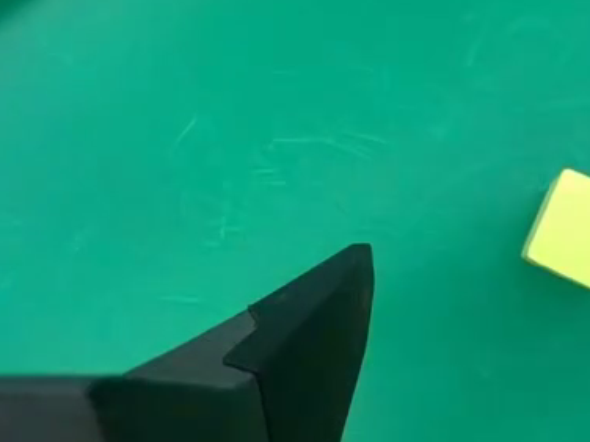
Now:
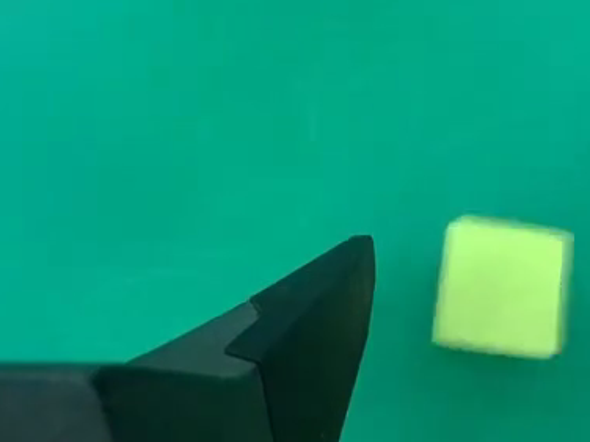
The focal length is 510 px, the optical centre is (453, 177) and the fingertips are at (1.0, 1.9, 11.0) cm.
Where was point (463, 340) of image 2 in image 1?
[546, 266]
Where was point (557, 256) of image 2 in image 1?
out of view
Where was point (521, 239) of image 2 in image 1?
out of view
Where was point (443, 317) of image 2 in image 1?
[533, 243]
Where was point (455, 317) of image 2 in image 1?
[543, 245]
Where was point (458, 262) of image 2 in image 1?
[556, 202]
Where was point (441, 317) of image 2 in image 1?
[532, 242]
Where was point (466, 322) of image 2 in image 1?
[551, 251]
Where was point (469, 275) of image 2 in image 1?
[562, 216]
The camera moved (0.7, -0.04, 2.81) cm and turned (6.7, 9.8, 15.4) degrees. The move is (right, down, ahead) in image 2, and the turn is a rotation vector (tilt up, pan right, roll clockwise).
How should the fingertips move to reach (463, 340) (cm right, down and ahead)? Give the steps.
Same point in image 1: (546, 266)
Lens distortion: small
With the camera's turn undone = (546, 266) rotated by (-6.7, -9.8, -15.4) degrees = (488, 309)
Disparity in y = 309 − 340 = -31 px
Pixels from centre = 309 − 177 = 132 px
Depth = (focal length × move down − pixels from centre × move ahead) ÷ disparity = (510 × (-0.04) − 132 × 2.81) ÷ (-31) = (-20.4 − 370.92) ÷ (-31) = -391.32 ÷ (-31) = 12.6 cm
Right of the camera = (x − centre x) × depth ÷ focal length = (463 − 453) × 12.6 ÷ 510 = 0.2 cm
Down from the camera = (y − centre y) × depth ÷ focal length = (340 − 177) × 12.6 ÷ 510 = 4.0 cm
Offset = (right, down, depth) − fingertips = (0.2, 4.0, 12.6) − (1.0, 1.9, 11.0) = (-0.8, 2.1, 1.6) cm
Would the fingertips close on that exact spot? no
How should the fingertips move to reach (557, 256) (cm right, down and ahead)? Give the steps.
Same point in image 1: out of view, so can't triangulate
Depth by eye ≈ 12.6 cm
Right of the camera = (x − centre x) × depth ÷ focal length = (557 − 453) × 12.6 ÷ 510 = 2.6 cm
Down from the camera = (y − centre y) × depth ÷ focal length = (256 − 177) × 12.6 ÷ 510 = 2.0 cm
Offset = (right, down, depth) − fingertips = (2.6, 2.0, 12.6) − (1.0, 1.9, 11.0) = (1.6, 0.1, 1.6) cm
Would the fingertips close on that exact spot? no
